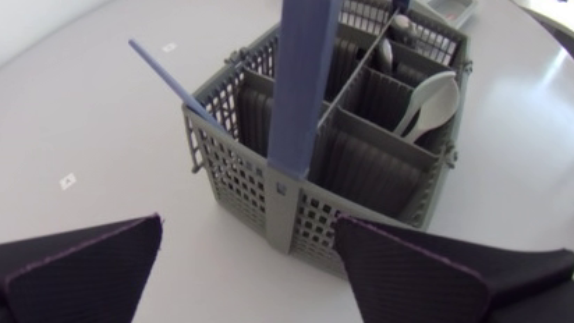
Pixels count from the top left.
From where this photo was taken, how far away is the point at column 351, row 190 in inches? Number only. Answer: 8.7
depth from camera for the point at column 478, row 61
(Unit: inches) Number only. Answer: 16.8
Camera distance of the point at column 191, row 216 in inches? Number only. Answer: 10.3
